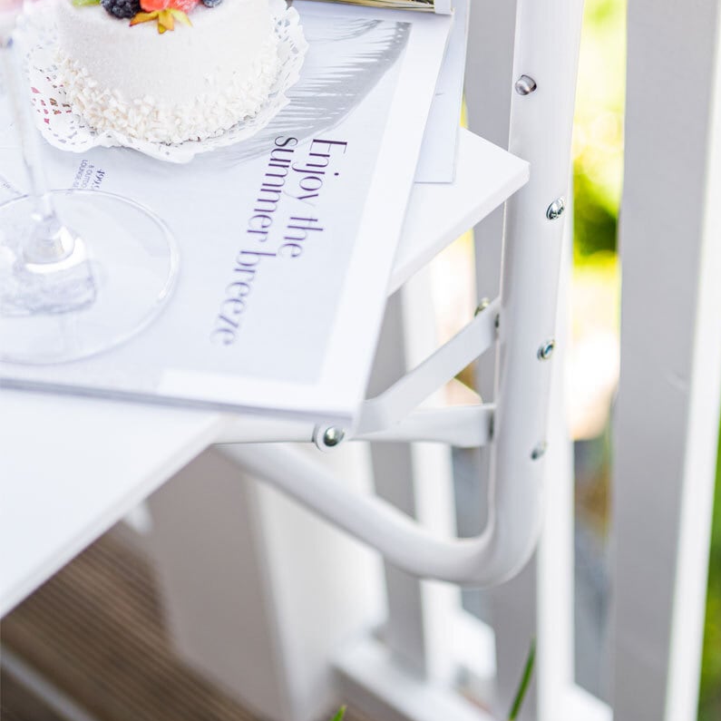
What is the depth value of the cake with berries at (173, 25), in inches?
35.8 inches.
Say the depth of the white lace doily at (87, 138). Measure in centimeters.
94.6 centimeters.
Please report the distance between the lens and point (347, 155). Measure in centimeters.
92.9 centimeters.
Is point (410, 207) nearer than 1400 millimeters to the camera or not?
Yes.
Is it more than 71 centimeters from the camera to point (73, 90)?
Yes.
